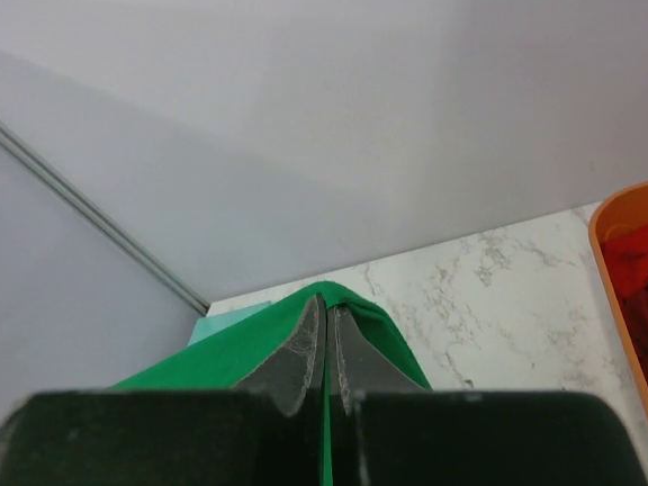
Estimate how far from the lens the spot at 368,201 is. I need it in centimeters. I'd estimate 86.3 cm.
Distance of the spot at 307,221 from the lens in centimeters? Somewhere near 92.8 cm.
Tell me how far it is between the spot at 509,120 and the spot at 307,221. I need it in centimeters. About 43.1 cm apart.
